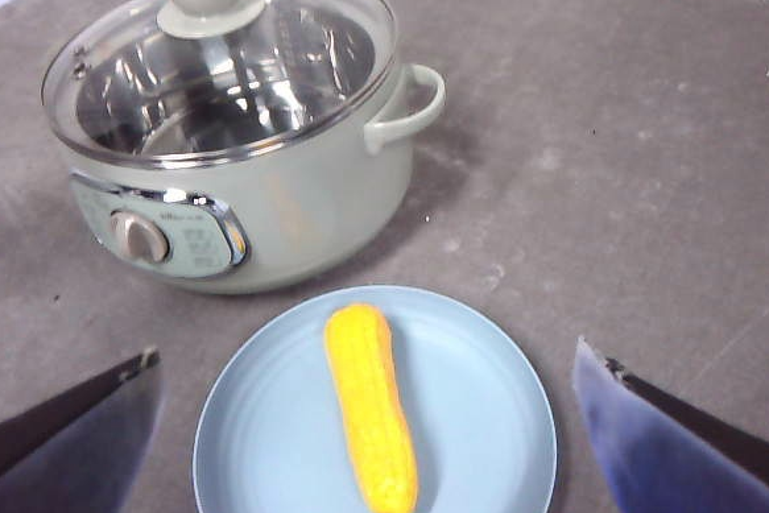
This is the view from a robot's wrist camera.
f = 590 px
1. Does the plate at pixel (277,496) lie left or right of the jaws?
left
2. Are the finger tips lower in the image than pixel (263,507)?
no
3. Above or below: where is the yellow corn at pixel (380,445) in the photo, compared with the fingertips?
below
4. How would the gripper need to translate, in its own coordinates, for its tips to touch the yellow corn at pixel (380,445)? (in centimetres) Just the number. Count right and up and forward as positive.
[+0.3, -13.5, +13.9]
